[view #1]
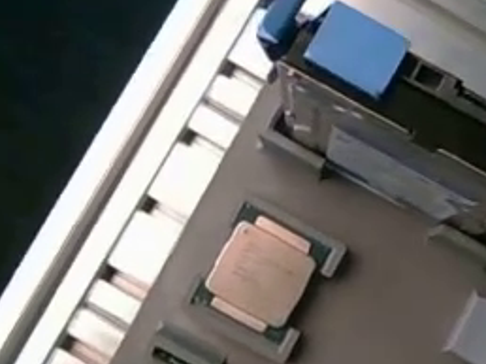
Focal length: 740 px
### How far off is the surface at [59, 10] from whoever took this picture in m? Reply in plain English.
Along the camera's viewing axis, the surface at [59, 10] is 1.299 meters out.

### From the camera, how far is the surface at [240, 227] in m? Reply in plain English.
Looking through the camera, the surface at [240, 227] is about 0.356 meters away.

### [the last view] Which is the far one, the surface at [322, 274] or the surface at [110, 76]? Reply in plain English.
Checking the surface at [322, 274] against the surface at [110, 76], the farther from the camera turns out to be the surface at [110, 76].

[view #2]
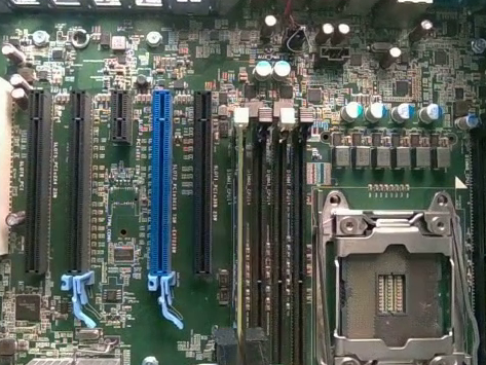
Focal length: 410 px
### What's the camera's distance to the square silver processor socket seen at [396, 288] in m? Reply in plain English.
The picture puts the square silver processor socket seen at [396, 288] at a depth of 0.211 meters.

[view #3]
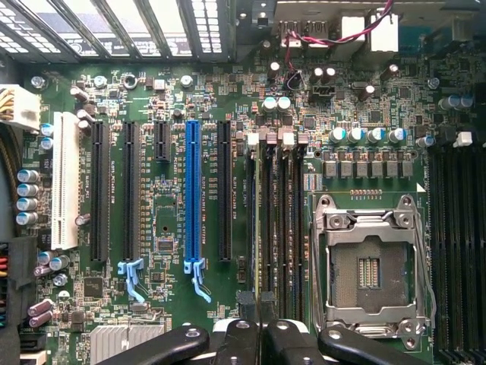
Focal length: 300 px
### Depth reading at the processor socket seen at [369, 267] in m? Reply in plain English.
The z-distance from the camera to the processor socket seen at [369, 267] is 0.200 meters.

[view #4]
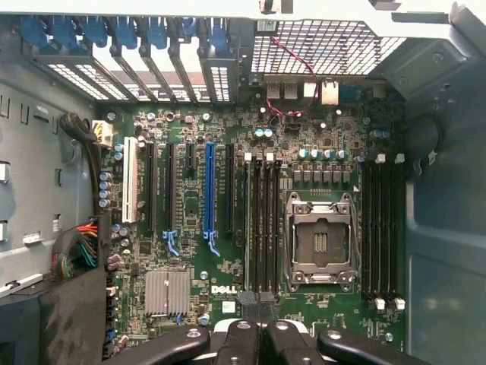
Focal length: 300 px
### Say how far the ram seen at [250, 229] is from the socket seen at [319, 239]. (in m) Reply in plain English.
The segment joining the ram seen at [250, 229] and the socket seen at [319, 239] has a length of 0.074 meters.

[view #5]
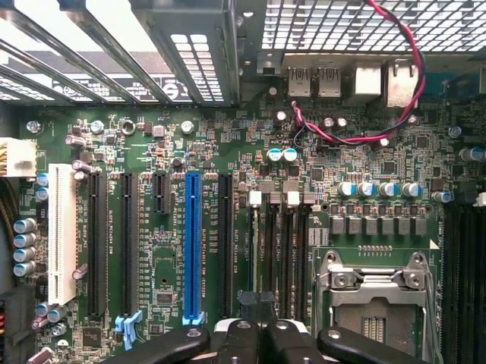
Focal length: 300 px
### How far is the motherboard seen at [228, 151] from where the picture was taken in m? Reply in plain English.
The motherboard seen at [228, 151] is at a depth of 0.194 meters.

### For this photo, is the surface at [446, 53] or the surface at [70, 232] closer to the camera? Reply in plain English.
The surface at [446, 53] and the surface at [70, 232] differ in depth, and the closer of them is the surface at [446, 53].

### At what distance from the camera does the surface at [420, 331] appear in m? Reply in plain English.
From the look of it, the surface at [420, 331] is 0.192 meters from the camera.

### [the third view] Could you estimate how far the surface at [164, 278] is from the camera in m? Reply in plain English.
The surface at [164, 278] appears at a camera distance of 0.199 meters.

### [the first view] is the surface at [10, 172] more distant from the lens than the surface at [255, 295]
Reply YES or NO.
YES

